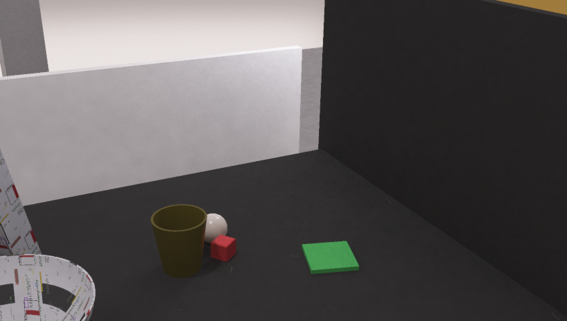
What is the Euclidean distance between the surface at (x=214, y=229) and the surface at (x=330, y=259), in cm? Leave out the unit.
17.0
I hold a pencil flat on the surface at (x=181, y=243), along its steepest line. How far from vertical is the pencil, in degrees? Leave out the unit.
8
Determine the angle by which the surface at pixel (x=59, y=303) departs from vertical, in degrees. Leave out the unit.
34
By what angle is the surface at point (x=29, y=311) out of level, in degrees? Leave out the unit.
52
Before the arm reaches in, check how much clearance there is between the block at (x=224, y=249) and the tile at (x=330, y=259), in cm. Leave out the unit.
9.6
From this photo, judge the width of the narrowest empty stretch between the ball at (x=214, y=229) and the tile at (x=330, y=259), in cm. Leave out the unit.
11.0
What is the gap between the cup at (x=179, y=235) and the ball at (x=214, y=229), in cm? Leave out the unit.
2.6
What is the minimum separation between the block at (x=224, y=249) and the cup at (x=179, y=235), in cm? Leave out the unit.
1.4
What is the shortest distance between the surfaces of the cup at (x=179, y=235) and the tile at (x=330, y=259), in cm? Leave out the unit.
14.4
